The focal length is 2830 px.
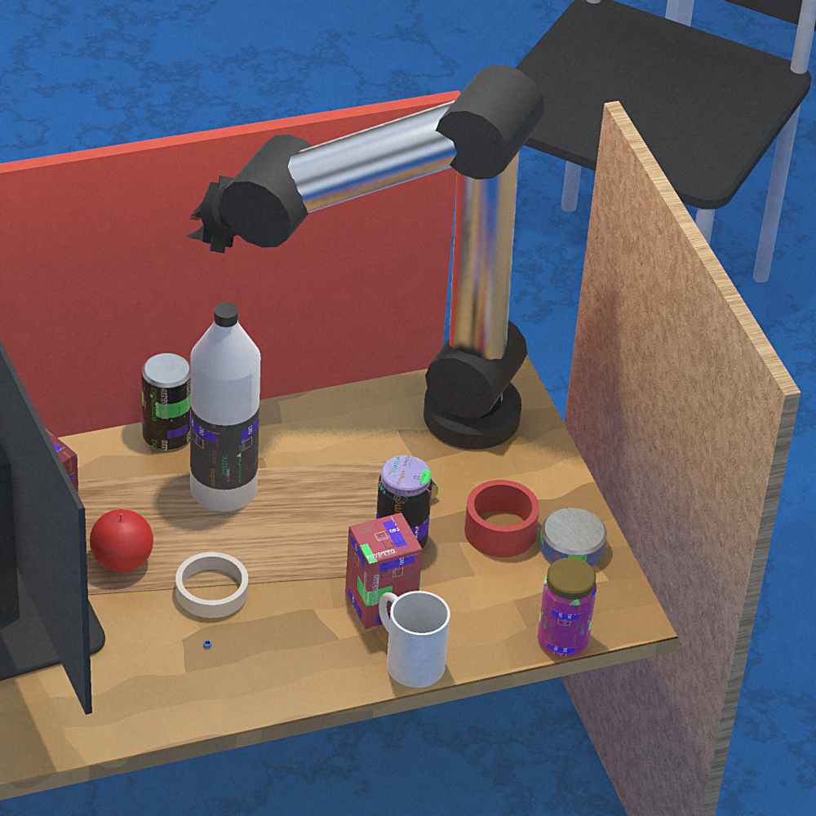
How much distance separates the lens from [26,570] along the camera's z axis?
3413 millimetres

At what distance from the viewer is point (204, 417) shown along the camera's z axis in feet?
11.746

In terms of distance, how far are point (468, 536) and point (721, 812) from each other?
0.755 m

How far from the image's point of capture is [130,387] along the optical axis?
166.00 inches

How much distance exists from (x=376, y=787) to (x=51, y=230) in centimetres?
94.5

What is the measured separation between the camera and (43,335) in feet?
13.424

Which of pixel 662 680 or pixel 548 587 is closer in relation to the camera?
pixel 548 587

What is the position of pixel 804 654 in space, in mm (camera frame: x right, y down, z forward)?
(617, 383, 4393)

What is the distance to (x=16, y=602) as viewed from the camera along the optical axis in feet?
11.475

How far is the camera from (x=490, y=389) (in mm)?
3715

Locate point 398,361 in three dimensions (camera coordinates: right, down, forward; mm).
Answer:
(-14, -71, 4363)

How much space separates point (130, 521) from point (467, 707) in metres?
0.896

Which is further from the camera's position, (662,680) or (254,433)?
(662,680)

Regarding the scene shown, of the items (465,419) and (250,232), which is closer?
(250,232)

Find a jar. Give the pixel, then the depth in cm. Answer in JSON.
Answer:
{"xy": [567, 607], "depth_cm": 346.6}

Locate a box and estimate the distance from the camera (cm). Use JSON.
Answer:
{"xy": [381, 565], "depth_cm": 347.8}

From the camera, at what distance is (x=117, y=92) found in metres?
5.344

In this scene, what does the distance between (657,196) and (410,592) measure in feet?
1.951

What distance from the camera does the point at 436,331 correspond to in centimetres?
434.6
